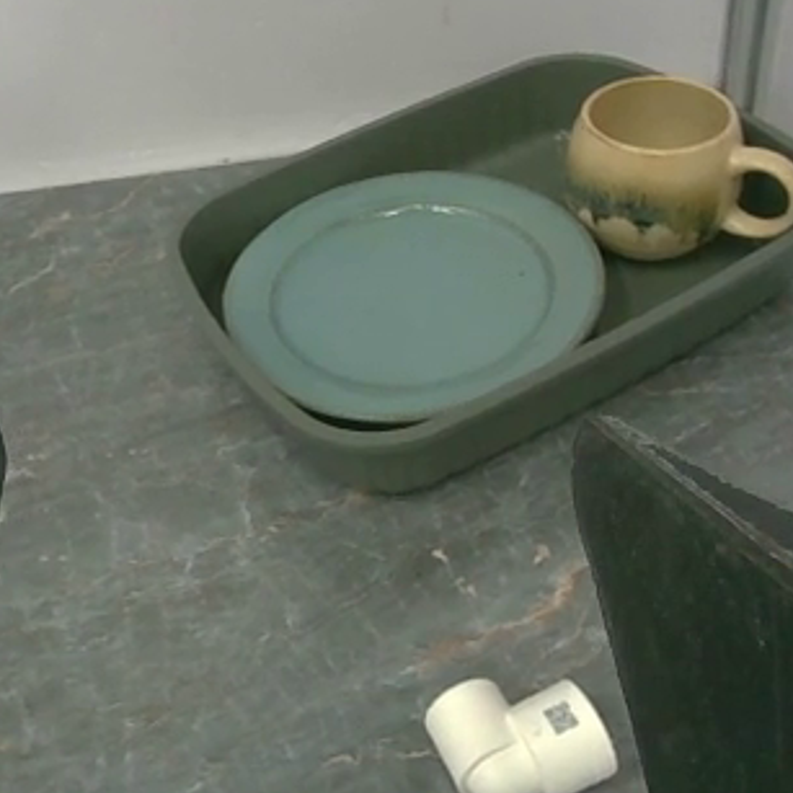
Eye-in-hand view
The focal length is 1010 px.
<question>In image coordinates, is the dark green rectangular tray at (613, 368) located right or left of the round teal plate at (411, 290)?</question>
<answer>right</answer>
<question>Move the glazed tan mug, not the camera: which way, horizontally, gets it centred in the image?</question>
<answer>left</answer>
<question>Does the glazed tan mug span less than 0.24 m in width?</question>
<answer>Yes</answer>
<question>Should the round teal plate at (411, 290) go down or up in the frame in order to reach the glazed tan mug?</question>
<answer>up</answer>
